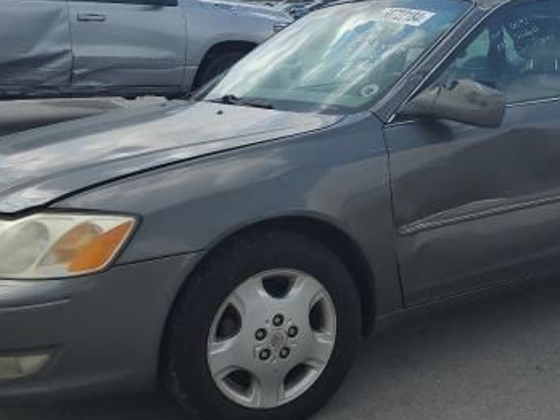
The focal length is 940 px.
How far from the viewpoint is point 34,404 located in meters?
2.95

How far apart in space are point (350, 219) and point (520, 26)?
50.6 inches

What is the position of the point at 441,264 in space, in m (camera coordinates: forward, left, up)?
(3.55, -0.61, -0.21)

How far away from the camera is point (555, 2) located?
4055 mm

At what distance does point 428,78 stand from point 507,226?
0.67 m

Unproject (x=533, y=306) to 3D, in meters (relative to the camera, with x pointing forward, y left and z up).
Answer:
(4.40, -1.20, -0.46)

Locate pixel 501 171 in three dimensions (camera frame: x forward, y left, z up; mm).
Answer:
(3666, -871, 152)

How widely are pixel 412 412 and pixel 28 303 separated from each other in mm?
1404

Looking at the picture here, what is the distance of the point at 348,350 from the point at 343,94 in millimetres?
1017

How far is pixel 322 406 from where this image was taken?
11.0 feet

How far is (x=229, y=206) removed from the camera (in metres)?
3.07

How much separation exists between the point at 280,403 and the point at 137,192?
870 mm

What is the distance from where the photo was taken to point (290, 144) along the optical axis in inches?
130

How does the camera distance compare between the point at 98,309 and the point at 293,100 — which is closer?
the point at 98,309

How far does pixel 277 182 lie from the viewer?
10.4ft

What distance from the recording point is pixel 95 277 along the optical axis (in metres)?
2.89

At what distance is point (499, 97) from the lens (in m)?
3.46

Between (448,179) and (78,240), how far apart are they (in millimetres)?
1402

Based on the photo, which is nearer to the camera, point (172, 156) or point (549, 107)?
point (172, 156)

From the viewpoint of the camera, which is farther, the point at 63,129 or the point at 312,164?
the point at 63,129

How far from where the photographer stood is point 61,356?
9.55 feet
